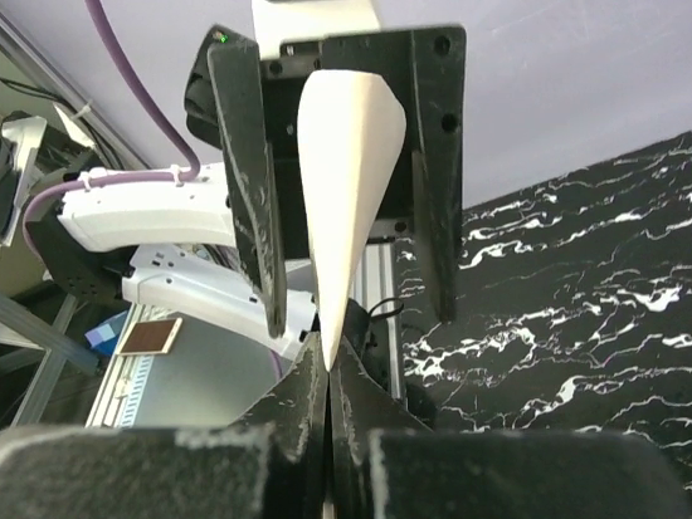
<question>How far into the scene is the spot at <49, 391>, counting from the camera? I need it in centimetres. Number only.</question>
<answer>216</answer>
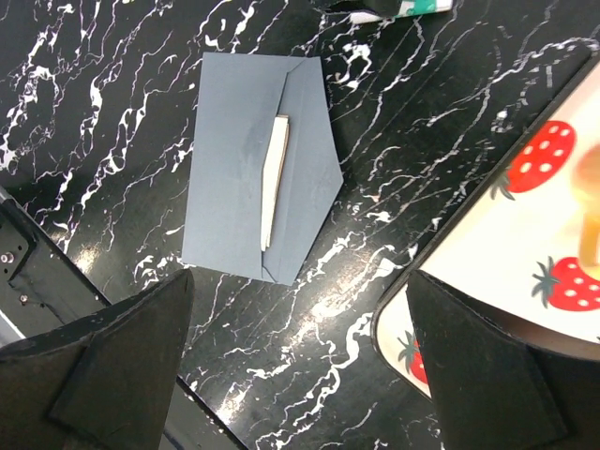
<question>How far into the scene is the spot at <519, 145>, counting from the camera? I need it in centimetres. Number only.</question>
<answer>29</answer>
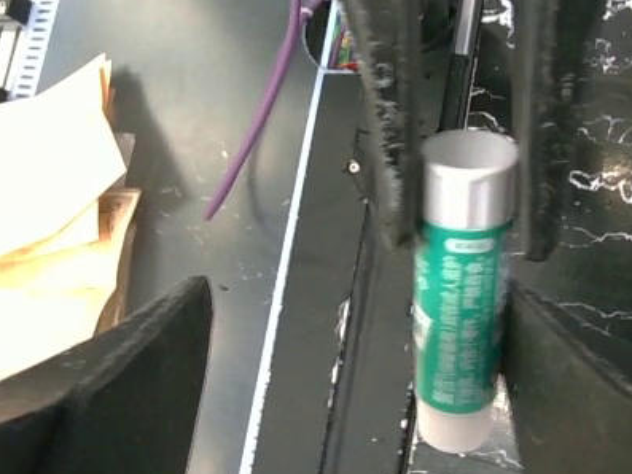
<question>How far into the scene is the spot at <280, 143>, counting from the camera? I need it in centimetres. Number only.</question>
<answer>54</answer>
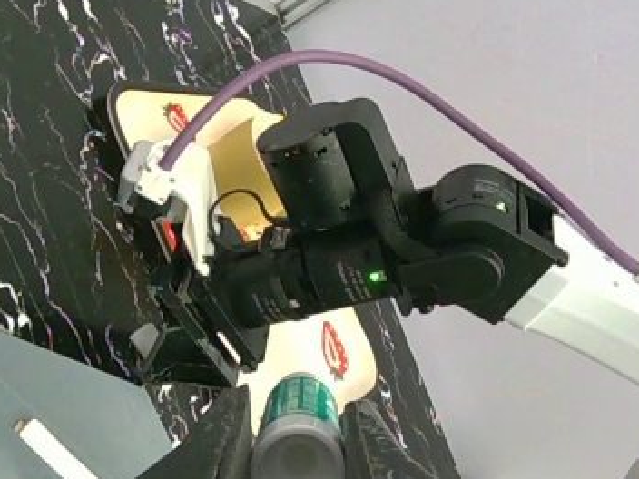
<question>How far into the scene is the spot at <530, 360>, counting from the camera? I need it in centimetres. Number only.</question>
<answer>92</answer>
